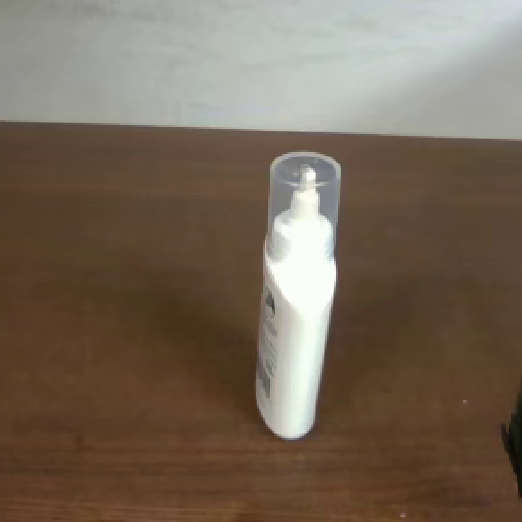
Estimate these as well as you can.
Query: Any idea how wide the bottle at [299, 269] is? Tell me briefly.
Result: About 2.9 centimeters.
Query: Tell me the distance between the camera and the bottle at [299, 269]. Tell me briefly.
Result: Looks like 24.5 centimeters.
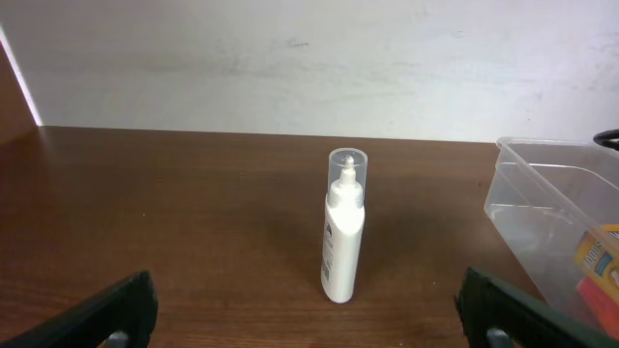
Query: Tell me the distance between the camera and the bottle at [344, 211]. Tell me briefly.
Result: Looks like 24.5 centimeters.
